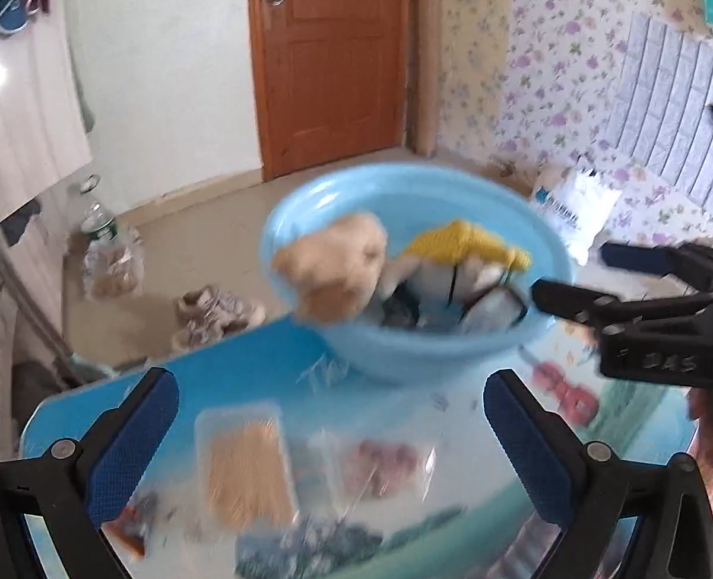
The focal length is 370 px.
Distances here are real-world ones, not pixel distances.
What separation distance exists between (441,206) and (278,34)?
54.10 inches

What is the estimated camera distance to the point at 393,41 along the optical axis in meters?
1.569

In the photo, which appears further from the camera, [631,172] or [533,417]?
[631,172]

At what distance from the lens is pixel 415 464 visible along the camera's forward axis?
23.3 cm

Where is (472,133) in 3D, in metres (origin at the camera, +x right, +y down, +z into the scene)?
(0.609, -0.790, 1.693)

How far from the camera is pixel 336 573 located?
0.570ft

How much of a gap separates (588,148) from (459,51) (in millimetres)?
802

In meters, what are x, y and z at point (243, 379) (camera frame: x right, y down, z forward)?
(-0.092, 0.075, 0.282)

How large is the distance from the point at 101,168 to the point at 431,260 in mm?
1457

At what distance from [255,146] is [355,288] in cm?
156.4

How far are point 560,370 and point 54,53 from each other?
1076 millimetres

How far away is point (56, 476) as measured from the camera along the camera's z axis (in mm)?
48

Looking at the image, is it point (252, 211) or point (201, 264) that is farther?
point (252, 211)

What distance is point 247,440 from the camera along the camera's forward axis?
21.6 centimetres

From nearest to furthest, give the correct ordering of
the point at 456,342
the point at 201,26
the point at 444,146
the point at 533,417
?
the point at 533,417 → the point at 456,342 → the point at 201,26 → the point at 444,146

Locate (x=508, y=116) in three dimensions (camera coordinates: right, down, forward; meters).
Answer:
(0.730, -0.794, 1.469)

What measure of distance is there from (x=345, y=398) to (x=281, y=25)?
1.548m

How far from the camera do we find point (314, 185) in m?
0.331

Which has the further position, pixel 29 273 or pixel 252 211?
pixel 252 211

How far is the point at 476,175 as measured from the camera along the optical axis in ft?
5.687

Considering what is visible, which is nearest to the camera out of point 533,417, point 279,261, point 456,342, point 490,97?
point 533,417

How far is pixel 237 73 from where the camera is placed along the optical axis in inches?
49.52

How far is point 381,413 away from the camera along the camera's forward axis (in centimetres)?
26.5
